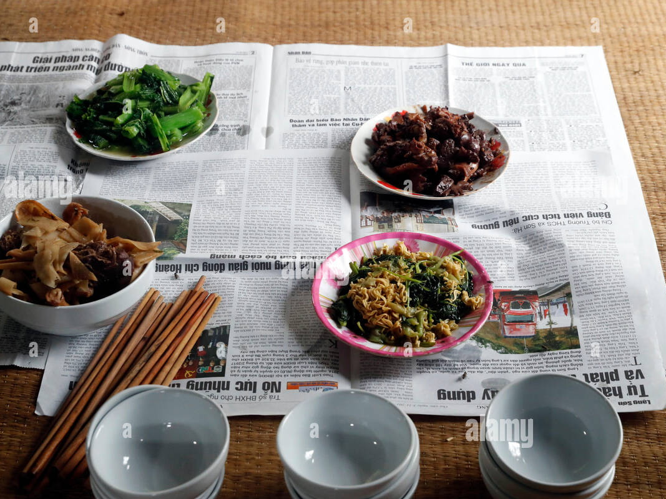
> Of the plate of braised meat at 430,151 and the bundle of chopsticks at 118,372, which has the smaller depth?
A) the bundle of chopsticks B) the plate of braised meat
A
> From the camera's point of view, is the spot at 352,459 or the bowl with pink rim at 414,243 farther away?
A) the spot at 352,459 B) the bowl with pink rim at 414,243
B
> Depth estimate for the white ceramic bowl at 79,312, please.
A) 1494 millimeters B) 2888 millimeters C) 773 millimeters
C
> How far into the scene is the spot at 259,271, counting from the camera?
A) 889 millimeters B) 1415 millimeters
A
